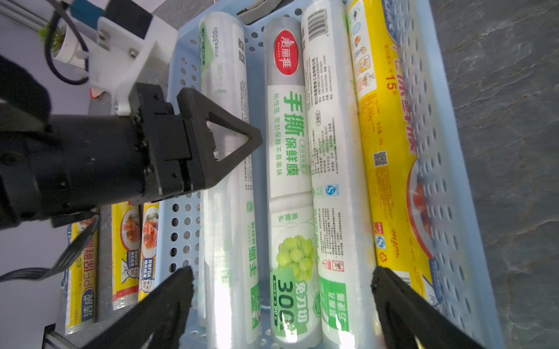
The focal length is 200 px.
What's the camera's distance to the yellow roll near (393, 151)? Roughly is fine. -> About 15 cm from the camera.
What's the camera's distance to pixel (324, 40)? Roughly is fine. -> About 18 cm from the camera.
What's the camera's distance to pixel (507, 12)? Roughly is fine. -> About 16 cm from the camera.
